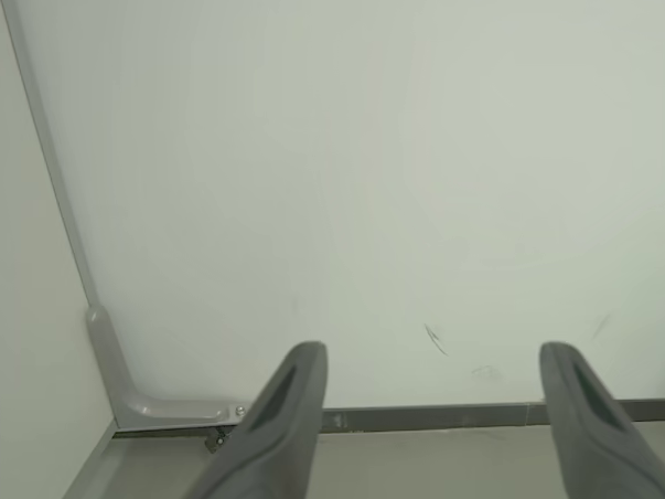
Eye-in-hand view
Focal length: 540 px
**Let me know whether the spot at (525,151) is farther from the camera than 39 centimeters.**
yep

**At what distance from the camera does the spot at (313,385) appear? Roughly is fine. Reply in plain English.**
9 centimeters, roughly.

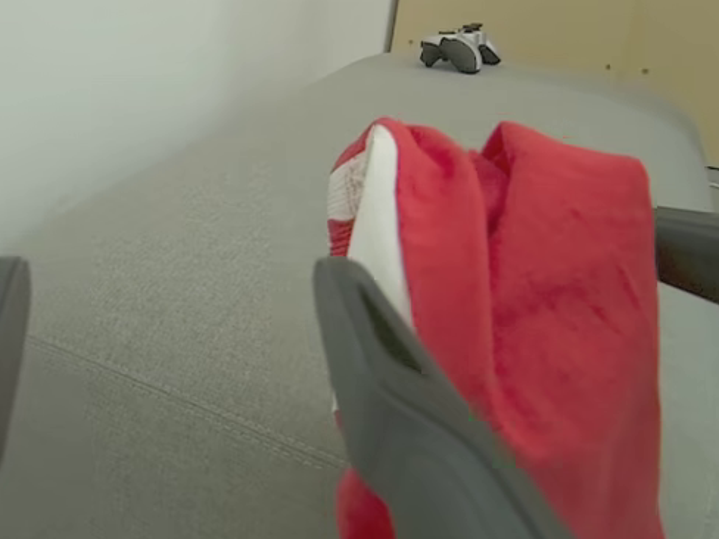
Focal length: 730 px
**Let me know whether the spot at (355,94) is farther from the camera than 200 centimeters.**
nope

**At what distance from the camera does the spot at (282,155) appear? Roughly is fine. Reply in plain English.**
77 centimeters, roughly.

